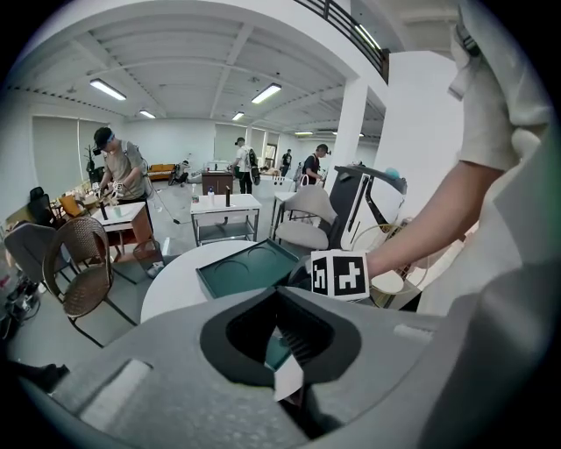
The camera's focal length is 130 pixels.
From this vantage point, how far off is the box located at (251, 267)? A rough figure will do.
Approximately 33 centimeters.

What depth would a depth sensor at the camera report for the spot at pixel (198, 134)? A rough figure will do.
Approximately 414 centimeters.

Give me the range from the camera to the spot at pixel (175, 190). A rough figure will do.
Approximately 350 centimeters.

